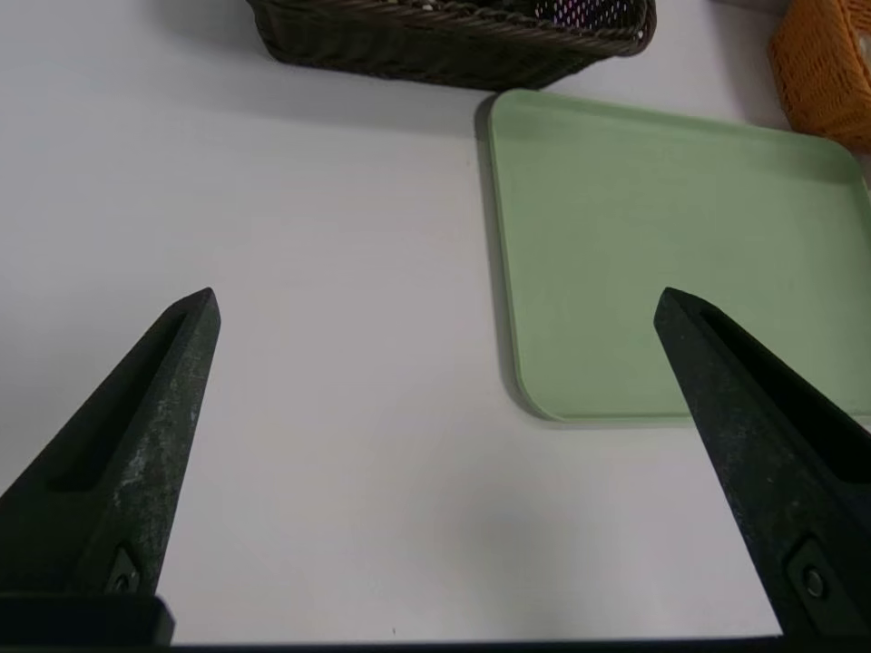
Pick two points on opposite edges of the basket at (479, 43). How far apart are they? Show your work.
Actual size: about 26.1 cm
Edges: (266, 45), (646, 45)
Size in the image = 646 - 266 = 380 px
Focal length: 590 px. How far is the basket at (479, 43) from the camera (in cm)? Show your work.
Distance from the camera = focal length * actual size / size in the image = 590 * 26.1 / 380 = 40.5 cm
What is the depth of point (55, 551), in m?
0.067
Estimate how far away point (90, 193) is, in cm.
36.8
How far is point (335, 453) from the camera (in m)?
0.355
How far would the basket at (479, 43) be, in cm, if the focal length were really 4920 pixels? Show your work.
Distance from the camera = focal length * actual size / size in the image = 4920 * 26.1 / 380 = 337.9 cm
